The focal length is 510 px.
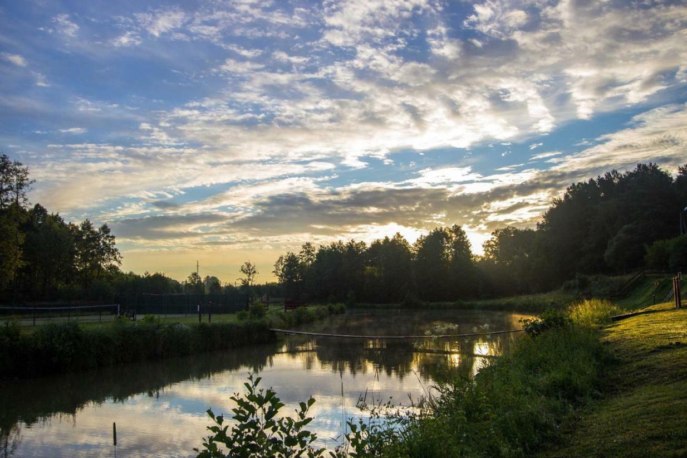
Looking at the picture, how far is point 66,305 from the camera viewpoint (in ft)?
140

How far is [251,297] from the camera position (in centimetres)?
5478

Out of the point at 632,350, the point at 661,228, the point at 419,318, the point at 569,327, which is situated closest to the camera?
the point at 632,350

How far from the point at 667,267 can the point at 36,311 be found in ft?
158

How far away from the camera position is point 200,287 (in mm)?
74323

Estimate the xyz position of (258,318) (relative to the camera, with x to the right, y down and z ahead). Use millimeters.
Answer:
(-4831, 5053, 28823)

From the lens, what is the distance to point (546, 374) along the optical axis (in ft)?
29.8

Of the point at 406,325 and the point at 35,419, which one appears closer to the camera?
the point at 35,419

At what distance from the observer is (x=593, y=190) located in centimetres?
7514

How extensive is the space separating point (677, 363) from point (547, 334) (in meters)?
5.99

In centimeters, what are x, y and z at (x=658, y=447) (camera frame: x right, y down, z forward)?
(305, 211, 498)

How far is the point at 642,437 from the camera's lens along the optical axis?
5315mm

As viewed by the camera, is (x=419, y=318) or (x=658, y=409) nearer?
(x=658, y=409)

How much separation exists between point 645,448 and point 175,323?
1981 centimetres

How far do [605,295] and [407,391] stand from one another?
34.1m

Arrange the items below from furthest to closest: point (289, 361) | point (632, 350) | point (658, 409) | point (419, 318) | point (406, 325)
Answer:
point (419, 318)
point (406, 325)
point (289, 361)
point (632, 350)
point (658, 409)

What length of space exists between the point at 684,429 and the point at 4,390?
15.3m

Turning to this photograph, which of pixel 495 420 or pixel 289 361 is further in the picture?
pixel 289 361

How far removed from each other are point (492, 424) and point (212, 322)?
62.7ft

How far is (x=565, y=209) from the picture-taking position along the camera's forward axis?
73394mm

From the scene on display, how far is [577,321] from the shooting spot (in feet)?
53.7

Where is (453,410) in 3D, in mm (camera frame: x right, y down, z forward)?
(1687, 2793, 7861)

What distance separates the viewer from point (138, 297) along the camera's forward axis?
39.9 m
